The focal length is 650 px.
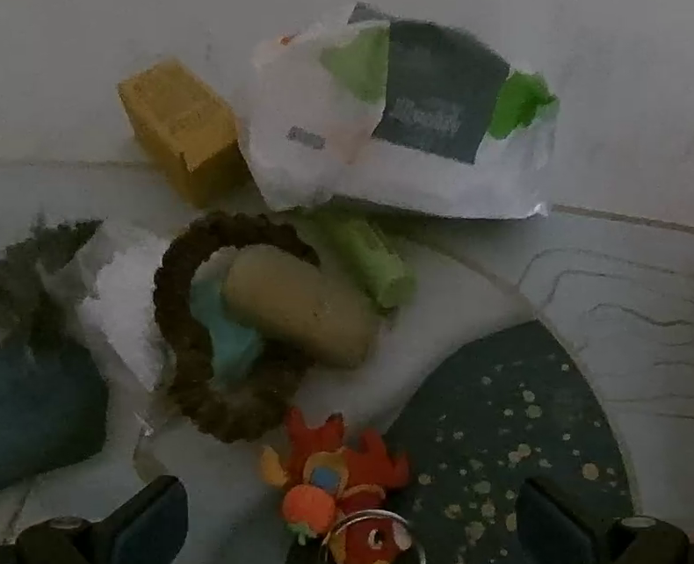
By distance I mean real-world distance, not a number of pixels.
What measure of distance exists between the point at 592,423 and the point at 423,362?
0.058 meters

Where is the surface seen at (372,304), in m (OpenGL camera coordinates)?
(0.009, -0.008, -0.225)

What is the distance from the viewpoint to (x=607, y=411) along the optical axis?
193 millimetres

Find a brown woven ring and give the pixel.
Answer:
(228, 329)

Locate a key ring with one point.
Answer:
(347, 492)

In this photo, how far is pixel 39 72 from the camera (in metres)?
0.364

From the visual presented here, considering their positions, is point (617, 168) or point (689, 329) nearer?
point (689, 329)

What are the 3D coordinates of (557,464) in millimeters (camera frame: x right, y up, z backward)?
(63, -54, -185)

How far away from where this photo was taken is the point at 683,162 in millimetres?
259

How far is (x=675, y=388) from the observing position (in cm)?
19.5

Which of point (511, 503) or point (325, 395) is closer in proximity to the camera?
point (511, 503)

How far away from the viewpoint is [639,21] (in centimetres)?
33.1

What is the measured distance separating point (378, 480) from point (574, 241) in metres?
0.120

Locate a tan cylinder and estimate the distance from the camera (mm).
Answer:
(299, 307), 196 mm

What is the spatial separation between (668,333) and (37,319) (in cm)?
22.7

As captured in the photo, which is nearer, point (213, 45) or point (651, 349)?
point (651, 349)

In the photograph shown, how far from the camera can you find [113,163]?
0.964 feet

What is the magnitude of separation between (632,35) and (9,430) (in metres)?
0.356

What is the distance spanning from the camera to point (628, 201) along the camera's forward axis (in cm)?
24.8

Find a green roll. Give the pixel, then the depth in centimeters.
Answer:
[369, 259], 22.3 centimeters

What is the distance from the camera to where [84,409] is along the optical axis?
21.1cm
